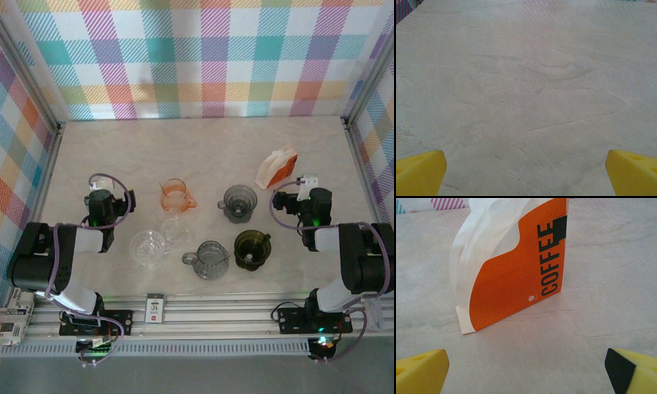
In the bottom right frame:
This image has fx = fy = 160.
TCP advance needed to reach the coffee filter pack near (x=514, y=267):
71 millimeters
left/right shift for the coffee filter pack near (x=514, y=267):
left 11 millimeters
